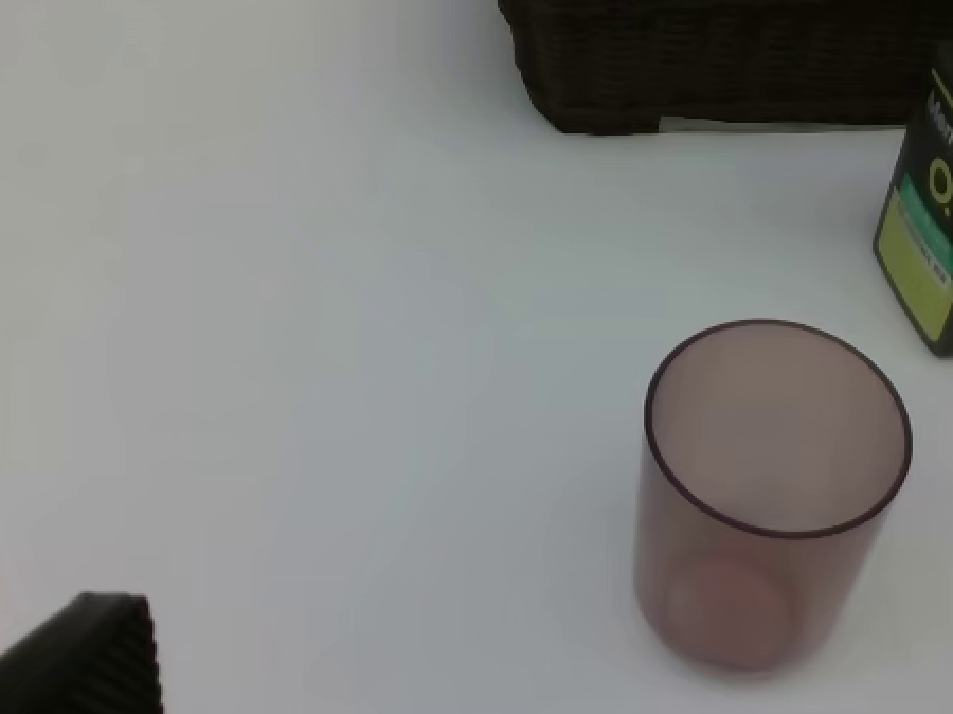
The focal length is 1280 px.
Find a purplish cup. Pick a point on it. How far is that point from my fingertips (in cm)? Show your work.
Where the fingertips would meet: at (578, 626), depth ≈ 12.4 cm
Purplish cup: at (771, 496), depth ≈ 39.7 cm
Forward = object depth - fingertip depth = 39.7 - 12.4 = 27.3 cm
Right of the fingertips ≈ 6.7 cm
Down from the fingertips ≈ 2.6 cm
Distance = √(forward² + right² + down²) = √(27.3² + 6.7² + 2.6²) = 28.2 cm
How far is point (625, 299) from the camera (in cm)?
47.7
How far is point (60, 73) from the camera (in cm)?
55.3
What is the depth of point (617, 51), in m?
0.490
